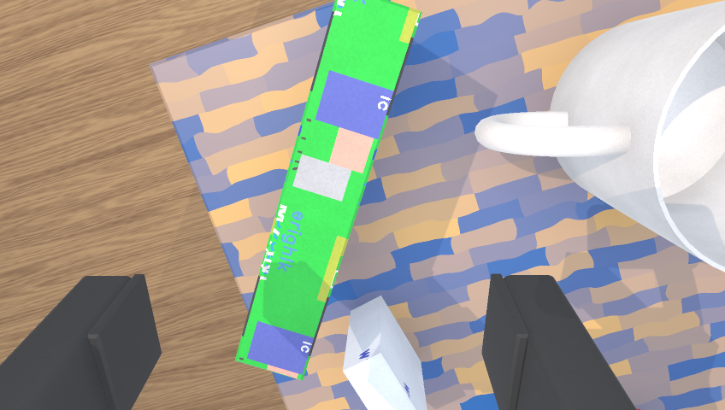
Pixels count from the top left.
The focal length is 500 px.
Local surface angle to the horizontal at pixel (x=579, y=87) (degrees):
89 degrees
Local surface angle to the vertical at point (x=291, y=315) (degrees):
90 degrees
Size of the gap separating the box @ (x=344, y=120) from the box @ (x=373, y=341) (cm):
2.3 centimeters
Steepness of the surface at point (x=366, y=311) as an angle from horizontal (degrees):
90 degrees
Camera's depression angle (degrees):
75 degrees
